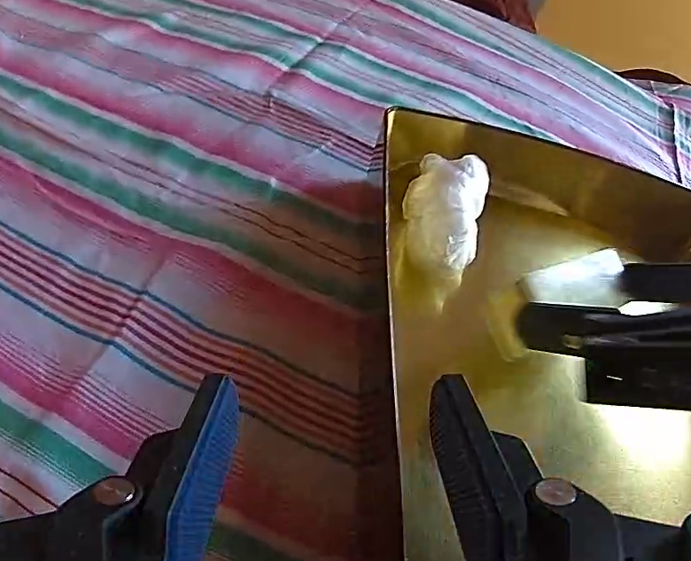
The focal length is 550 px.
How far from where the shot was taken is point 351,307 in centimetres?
26.6

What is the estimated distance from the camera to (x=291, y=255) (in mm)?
276

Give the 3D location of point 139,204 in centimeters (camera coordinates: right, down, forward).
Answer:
(-10.9, -3.9, 27.1)

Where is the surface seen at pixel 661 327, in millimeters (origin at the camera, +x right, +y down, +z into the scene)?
(99, 16, 150)

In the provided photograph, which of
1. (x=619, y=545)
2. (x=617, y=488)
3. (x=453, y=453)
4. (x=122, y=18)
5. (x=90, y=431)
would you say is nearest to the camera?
(x=619, y=545)

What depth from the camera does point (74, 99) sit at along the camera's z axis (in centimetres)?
30.8

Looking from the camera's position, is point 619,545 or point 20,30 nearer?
point 619,545

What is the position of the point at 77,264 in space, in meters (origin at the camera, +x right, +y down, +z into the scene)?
(-0.128, -0.006, 0.238)

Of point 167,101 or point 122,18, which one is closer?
point 167,101

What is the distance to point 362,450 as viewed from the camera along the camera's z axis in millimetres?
221

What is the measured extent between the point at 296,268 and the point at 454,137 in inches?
4.89

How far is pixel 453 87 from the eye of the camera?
421 mm

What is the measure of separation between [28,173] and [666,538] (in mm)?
315

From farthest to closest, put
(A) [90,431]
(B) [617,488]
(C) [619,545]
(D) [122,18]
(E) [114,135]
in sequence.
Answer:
(D) [122,18]
(E) [114,135]
(B) [617,488]
(A) [90,431]
(C) [619,545]

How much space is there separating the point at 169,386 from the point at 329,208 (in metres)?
0.138

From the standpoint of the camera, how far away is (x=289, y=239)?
28.3 centimetres

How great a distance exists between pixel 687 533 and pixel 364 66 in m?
0.402

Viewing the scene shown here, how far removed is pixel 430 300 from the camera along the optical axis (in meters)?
0.278

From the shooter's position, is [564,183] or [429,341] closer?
[429,341]

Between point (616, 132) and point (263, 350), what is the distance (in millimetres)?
405

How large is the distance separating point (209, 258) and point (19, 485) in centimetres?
14.0

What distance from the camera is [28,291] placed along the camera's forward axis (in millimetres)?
222

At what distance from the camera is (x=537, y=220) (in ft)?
1.120
